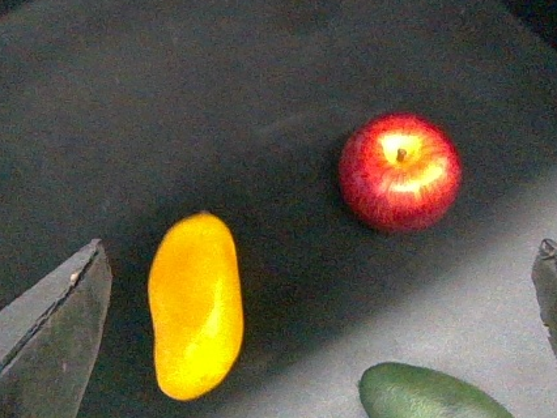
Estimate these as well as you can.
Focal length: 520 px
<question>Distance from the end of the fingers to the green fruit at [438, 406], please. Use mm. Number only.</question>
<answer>234</answer>
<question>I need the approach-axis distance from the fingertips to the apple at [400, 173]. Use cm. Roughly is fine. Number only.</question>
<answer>20</answer>
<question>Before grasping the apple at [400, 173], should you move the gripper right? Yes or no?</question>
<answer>yes</answer>
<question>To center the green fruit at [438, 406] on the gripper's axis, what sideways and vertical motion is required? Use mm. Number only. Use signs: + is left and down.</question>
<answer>(-84, +198)</answer>
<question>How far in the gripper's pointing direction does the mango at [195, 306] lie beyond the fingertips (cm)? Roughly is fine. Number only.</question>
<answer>16</answer>
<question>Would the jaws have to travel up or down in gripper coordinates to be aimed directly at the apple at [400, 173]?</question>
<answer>down</answer>
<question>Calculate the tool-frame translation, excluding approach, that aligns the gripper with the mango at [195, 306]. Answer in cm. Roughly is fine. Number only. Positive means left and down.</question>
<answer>(+5, +19)</answer>
